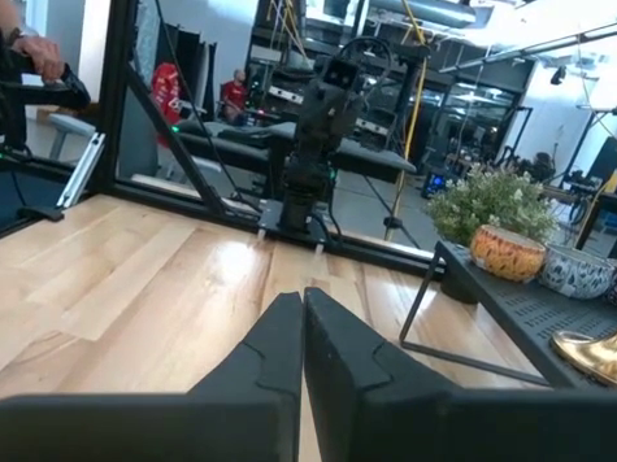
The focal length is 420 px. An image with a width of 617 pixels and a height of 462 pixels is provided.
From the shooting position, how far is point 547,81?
4.900m

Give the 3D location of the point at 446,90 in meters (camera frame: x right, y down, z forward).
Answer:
(1.569, -1.624, 5.034)

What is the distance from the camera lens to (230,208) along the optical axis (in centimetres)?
77.7

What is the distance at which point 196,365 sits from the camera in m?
0.375

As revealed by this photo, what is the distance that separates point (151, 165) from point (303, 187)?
34.7 cm

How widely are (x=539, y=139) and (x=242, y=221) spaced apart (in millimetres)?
5122

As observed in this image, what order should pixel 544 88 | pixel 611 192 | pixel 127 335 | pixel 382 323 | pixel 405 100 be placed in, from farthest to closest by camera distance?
pixel 544 88, pixel 611 192, pixel 405 100, pixel 382 323, pixel 127 335

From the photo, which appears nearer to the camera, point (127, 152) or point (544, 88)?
point (127, 152)

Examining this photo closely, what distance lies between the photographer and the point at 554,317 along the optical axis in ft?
1.157

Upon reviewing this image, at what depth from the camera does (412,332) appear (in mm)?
567

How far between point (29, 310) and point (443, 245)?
1.406 ft

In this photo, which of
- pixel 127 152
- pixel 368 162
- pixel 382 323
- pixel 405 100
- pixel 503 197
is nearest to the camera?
pixel 382 323

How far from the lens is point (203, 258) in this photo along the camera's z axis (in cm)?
59.9

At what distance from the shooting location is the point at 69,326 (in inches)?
14.58

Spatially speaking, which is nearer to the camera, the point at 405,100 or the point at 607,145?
the point at 405,100

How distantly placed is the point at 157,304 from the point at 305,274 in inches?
10.13

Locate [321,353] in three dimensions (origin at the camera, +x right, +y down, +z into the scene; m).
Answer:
(0.002, 0.025, 0.085)

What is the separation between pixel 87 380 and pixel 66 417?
342 millimetres

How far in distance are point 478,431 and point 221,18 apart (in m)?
4.260

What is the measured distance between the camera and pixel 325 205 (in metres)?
0.817

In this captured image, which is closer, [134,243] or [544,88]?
[134,243]

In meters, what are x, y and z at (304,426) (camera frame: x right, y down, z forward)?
(-0.004, 0.161, 0.346)

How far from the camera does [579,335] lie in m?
0.314
